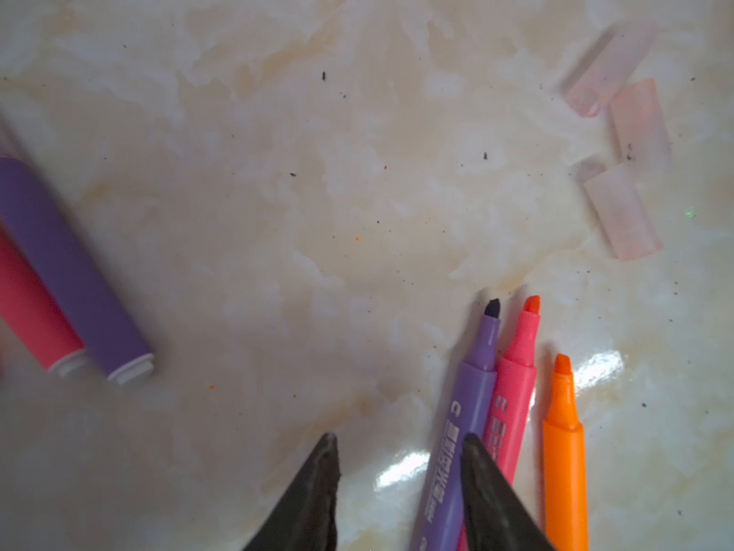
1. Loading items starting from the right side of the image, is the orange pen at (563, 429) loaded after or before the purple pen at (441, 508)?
before
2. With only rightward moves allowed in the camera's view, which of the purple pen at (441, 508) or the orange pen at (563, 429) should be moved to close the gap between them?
the purple pen
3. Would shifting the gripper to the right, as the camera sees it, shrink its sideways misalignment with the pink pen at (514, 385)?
yes
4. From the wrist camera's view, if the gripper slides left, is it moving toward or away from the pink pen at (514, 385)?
away from
